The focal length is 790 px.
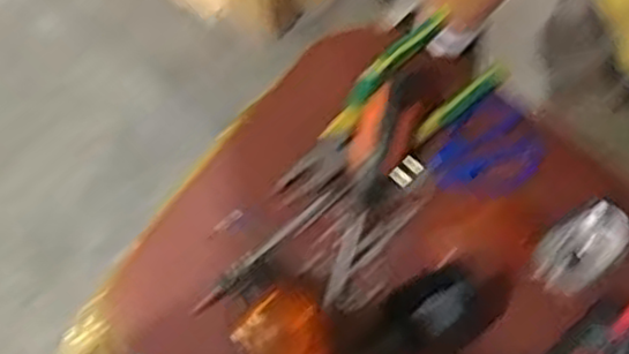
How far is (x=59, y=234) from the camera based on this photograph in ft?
3.48

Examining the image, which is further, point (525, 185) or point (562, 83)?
point (562, 83)

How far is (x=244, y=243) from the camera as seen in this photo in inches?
23.72

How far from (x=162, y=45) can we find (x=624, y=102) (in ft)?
2.09

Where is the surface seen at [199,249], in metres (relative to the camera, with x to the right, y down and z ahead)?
(-0.088, 0.055, 0.601)

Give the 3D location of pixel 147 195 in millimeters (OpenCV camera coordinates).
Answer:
(-232, 26, 1093)

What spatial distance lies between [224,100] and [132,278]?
56.9 centimetres

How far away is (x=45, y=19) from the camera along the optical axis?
114.9 cm

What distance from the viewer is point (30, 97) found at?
1.09m

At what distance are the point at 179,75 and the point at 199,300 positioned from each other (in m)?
0.60

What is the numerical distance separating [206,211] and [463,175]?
0.654 feet

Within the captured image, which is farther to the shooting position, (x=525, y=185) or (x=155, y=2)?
(x=155, y=2)

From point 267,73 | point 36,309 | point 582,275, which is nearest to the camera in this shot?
point 582,275

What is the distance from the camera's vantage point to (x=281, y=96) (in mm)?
639

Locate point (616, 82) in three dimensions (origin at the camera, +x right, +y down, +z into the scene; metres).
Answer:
(0.399, -0.124, 1.070)

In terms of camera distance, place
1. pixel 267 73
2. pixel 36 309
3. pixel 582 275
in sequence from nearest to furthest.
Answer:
pixel 582 275 → pixel 36 309 → pixel 267 73

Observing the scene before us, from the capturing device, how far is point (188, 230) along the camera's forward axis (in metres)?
0.61

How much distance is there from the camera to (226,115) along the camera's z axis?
113.5 cm

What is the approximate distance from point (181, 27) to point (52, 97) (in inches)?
8.09

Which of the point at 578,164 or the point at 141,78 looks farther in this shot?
the point at 141,78

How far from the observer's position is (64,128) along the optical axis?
3.534ft

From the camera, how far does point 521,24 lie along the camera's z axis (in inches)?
45.73

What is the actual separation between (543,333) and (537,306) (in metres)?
0.02
